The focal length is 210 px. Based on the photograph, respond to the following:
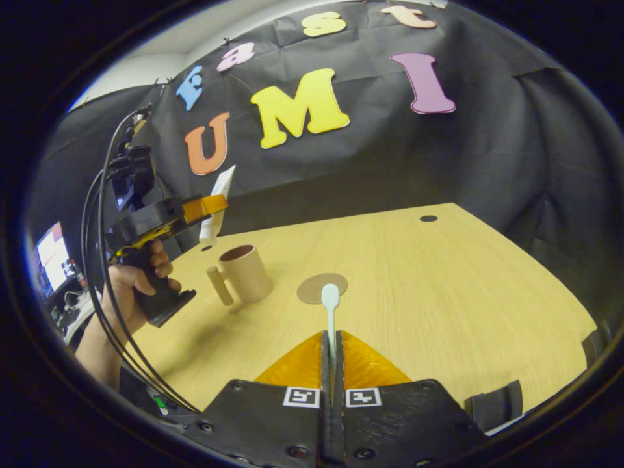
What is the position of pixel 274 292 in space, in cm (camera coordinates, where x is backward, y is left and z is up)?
(-37.9, 7.3, -12.4)

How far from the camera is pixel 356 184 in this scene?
70.8 cm

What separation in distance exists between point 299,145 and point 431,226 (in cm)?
55.9

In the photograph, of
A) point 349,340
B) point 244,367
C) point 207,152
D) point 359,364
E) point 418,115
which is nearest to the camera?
point 359,364

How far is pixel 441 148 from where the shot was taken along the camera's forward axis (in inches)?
21.11

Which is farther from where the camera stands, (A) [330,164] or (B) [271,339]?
(A) [330,164]

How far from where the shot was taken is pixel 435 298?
0.809 ft

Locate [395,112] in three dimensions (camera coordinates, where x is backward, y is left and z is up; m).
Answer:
(-0.537, -0.259, 0.463)

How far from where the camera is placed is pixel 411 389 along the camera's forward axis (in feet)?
0.18

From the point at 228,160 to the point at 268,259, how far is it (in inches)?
24.42

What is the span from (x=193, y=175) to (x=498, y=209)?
4.617ft

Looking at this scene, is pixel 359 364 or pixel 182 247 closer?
pixel 359 364

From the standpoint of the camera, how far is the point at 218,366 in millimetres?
209

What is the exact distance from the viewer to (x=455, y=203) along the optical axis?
0.60 meters

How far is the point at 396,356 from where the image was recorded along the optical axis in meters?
0.18

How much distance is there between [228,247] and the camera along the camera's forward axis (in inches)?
30.31

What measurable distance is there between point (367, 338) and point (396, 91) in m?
0.77

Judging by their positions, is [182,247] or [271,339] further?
[182,247]

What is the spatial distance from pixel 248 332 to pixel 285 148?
721 millimetres

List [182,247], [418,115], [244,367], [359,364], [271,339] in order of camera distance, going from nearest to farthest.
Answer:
[359,364]
[244,367]
[271,339]
[418,115]
[182,247]

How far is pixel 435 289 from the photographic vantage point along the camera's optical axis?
26.5 centimetres

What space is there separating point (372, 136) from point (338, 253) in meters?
0.47

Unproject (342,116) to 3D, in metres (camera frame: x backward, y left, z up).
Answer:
(-0.627, -0.093, 0.474)
